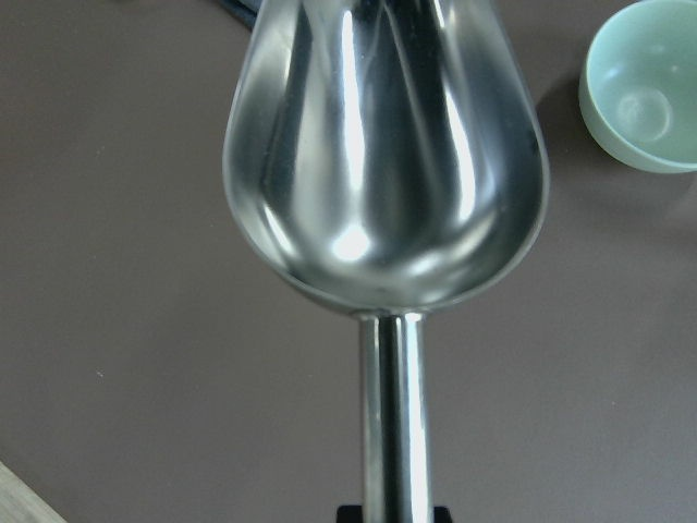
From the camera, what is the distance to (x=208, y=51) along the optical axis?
43.4 cm

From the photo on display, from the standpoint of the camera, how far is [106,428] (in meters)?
0.371

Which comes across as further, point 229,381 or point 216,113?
point 216,113

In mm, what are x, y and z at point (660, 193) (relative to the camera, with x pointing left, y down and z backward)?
(-243, -52, -393)

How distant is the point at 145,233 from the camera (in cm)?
40.1

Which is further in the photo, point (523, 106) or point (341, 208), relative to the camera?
point (523, 106)

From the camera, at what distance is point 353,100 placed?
132 millimetres

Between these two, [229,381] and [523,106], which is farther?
[229,381]

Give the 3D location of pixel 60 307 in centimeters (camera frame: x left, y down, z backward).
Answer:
(22.5, 3.7, -39.1)

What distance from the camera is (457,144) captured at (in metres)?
0.133

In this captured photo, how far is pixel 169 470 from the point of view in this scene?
36.3 cm

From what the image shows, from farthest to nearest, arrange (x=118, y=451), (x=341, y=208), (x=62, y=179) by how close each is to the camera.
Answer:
(x=62, y=179) → (x=118, y=451) → (x=341, y=208)

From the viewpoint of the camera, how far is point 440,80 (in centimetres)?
13.5

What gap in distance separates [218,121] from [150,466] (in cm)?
27.3

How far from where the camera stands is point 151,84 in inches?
16.90

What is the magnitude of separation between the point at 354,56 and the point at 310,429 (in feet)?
0.962

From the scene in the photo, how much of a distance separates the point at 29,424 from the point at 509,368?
1.173 ft

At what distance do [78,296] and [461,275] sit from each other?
356 millimetres

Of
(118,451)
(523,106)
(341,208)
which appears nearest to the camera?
(341,208)

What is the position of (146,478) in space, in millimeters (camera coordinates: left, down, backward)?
(146, 158, -362)

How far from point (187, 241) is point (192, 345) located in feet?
0.270

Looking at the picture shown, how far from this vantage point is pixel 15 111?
42.9 centimetres

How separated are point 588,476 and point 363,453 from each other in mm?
318
